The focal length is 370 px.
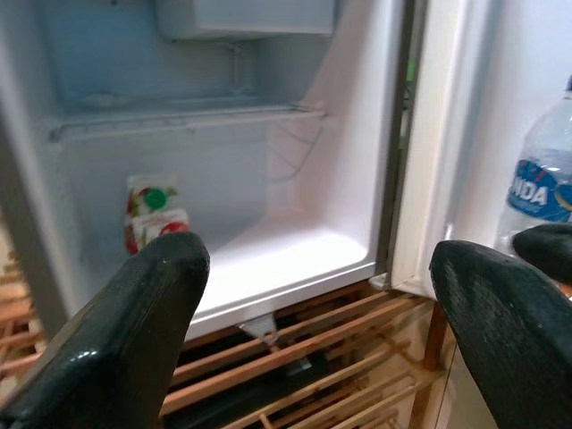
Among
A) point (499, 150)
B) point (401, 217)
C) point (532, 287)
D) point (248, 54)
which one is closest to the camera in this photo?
point (532, 287)

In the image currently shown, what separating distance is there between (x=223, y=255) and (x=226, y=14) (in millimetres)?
309

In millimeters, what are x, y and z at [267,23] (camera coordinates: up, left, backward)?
(237, 27, -440)

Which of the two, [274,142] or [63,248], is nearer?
[63,248]

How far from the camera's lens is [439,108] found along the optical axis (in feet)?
1.343

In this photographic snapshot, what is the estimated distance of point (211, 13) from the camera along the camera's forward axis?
0.405 m

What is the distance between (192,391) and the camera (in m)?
0.380

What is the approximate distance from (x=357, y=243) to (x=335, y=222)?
60 millimetres

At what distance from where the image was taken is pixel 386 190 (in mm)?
500

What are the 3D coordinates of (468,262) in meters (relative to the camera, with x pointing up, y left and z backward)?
(-0.011, -0.042, -0.083)

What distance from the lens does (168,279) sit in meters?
0.074

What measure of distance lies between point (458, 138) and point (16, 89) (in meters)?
0.387

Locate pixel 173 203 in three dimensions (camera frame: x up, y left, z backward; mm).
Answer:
(18, 165, -515)

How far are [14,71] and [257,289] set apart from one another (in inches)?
12.79

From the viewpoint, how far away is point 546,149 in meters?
0.321

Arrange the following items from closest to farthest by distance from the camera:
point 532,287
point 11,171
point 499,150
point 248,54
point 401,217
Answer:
point 532,287, point 11,171, point 499,150, point 401,217, point 248,54

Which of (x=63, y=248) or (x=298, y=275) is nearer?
(x=63, y=248)

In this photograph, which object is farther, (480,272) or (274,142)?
(274,142)

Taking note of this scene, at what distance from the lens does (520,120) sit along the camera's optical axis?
0.369 meters

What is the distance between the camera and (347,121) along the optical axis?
536 mm

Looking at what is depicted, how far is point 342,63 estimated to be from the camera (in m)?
0.511

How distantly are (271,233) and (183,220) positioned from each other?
0.137m

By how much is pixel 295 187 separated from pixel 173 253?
590 mm
